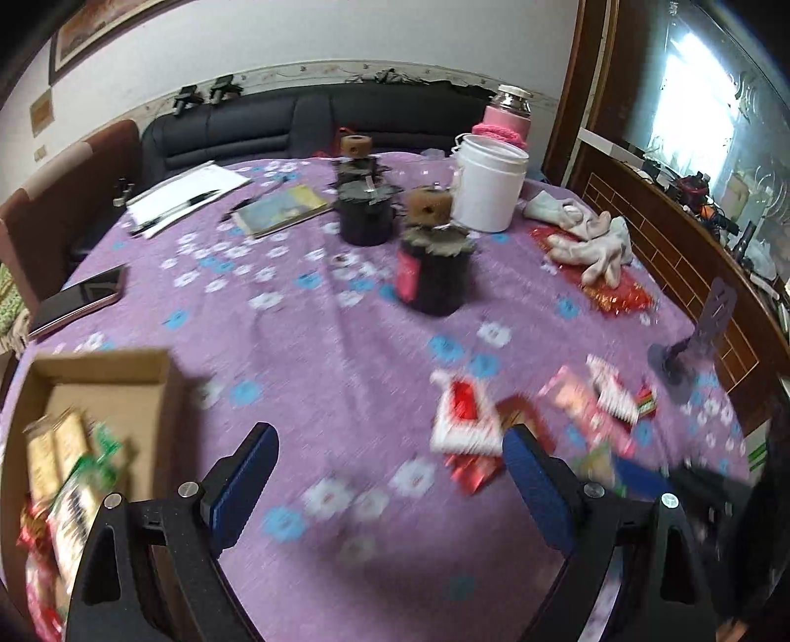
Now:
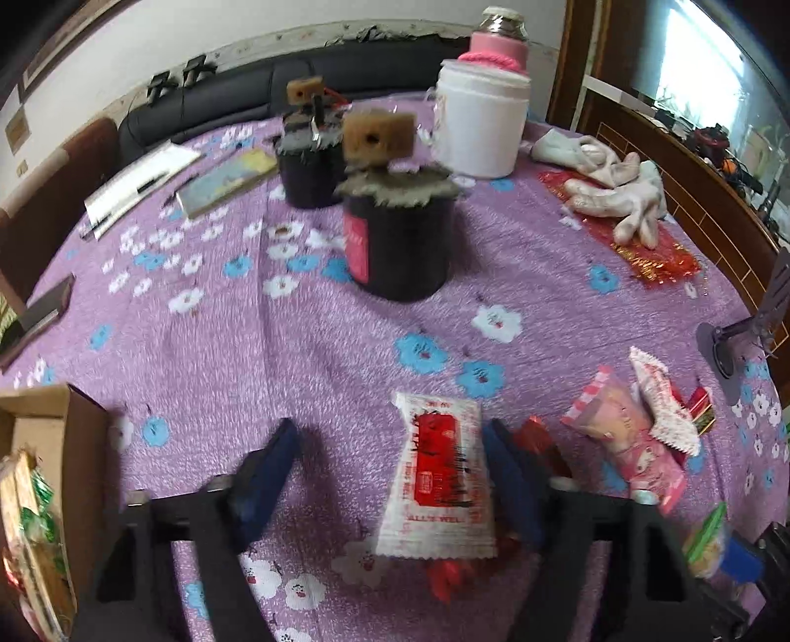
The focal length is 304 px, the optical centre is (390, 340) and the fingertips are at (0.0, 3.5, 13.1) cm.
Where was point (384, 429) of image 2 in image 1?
[426, 391]
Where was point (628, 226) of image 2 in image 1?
[593, 271]
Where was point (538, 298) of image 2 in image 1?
[522, 319]
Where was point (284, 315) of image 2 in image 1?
[354, 318]
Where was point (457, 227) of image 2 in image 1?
[470, 269]
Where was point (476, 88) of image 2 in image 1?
[488, 163]
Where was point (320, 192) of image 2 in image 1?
[368, 234]
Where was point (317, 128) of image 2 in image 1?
[373, 184]
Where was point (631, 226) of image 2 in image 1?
[595, 271]
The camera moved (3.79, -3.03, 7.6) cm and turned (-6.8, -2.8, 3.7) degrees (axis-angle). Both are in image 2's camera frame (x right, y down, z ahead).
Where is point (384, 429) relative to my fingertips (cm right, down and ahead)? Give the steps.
In image 1: (426, 391)
Lens distortion: small
With the camera's turn undone = (426, 391) rotated by (6.8, 2.8, -3.7) degrees = (443, 352)
Shift in y = 352 - 429 = -77 px
Pixels from centre = 352 - 340 = 12 px
Depth = (focal length * move down - pixels from centre * move ahead) / shift = (304 * (-3.03) - 12 * 7.6) / (-77) = (-921.12 - 91.2) / (-77) = -1012.32 / (-77) = 13.1 cm
Right of the camera = (x - centre x) * depth / focal length = (384 - 390) * 13.1 / 304 = -0.3 cm
Down from the camera = (y - centre y) * depth / focal length = (429 - 340) * 13.1 / 304 = 3.8 cm
Offset = (right, down, depth) - fingertips = (-0.3, 3.8, 13.1) - (0.0, 3.5, 13.1) = (-0.3, 0.3, 0.0) cm
Between the fingers? yes
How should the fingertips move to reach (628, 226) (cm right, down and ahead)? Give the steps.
In image 1: (593, 271)
Lens distortion: too large to triangulate
Depth by eye ~ 18.1 cm
Right of the camera ~ 19.8 cm
Down from the camera ~ -9.5 cm
Offset = (right, down, depth) - fingertips = (19.8, -9.5, 18.1) - (0.0, 3.5, 13.1) = (19.8, -13.0, 5.0) cm
Between the fingers? no
